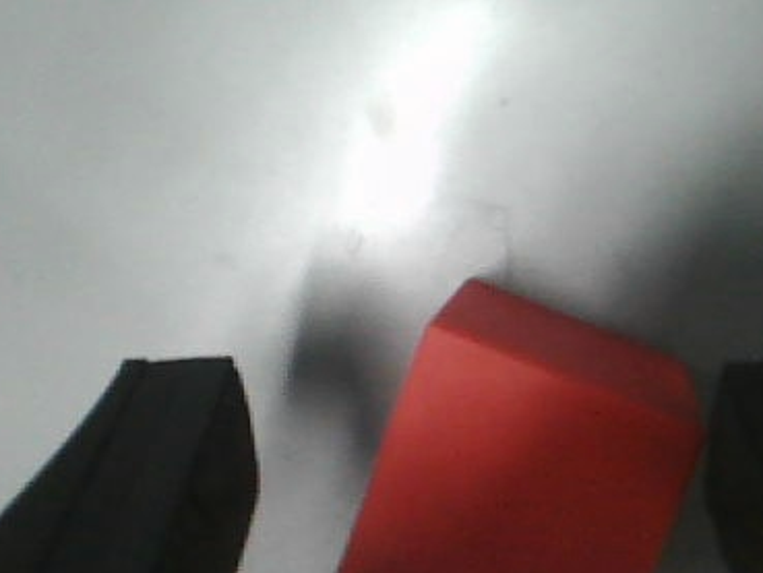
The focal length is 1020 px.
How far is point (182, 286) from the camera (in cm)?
17.8
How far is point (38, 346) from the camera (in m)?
0.18
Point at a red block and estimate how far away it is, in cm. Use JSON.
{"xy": [534, 466], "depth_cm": 12.0}
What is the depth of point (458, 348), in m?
0.12
